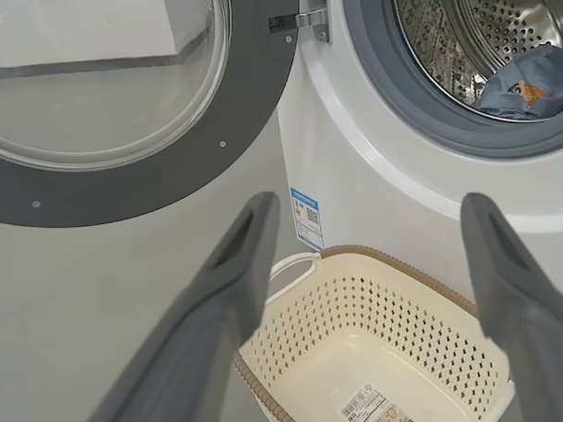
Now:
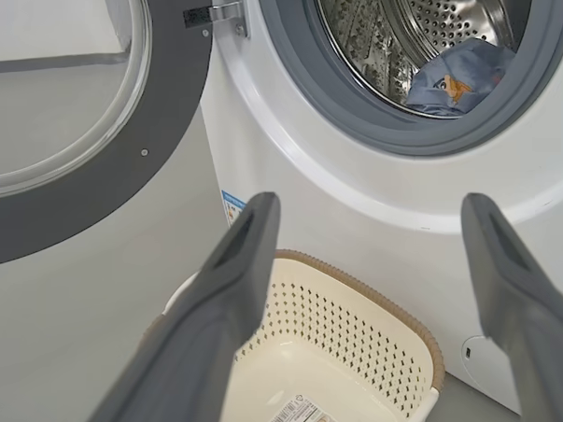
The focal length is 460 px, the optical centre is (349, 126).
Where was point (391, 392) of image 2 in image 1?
[459, 387]
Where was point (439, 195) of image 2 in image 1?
[514, 196]
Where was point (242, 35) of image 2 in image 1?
[323, 41]
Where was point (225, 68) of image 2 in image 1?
[305, 71]
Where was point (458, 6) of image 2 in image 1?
[523, 12]
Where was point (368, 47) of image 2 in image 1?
[432, 51]
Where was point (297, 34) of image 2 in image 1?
[376, 39]
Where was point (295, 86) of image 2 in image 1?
[373, 89]
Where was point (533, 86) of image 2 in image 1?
out of view
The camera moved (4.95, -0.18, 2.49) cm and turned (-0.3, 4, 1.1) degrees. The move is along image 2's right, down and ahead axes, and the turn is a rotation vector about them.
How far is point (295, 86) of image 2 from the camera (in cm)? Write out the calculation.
In image 1: (373, 89)
Lens distortion: small
Without the rotation = (373, 89) rotated by (0.3, -4, -1.1) degrees = (340, 86)
Disparity in x = 340 - 295 = 45 px
Pixels from centre = 340 - 349 = -9 px
Depth = (focal length * move right - pixels from centre * move ahead) / disparity = (460 * 4.95 - (-9) * 2.49) / 45 = (2277 - (-22.41)) / 45 = 2299.41 / 45 = 51.1 cm
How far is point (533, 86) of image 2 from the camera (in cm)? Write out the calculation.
In image 1: out of view, so can't triangulate
Depth ≈ 34.1 cm
